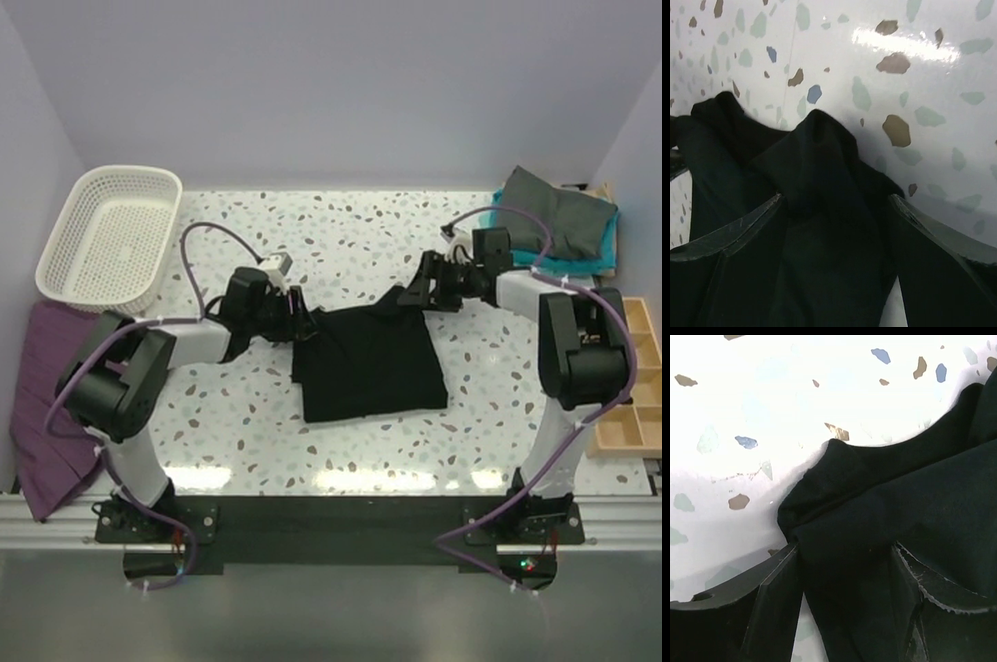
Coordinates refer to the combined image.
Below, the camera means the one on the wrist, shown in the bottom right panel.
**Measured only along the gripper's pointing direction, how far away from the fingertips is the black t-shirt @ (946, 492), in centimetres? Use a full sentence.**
Along where the gripper points, the separation between its tips and the black t-shirt @ (946, 492) is 3.5 centimetres.

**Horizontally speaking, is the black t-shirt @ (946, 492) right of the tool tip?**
yes

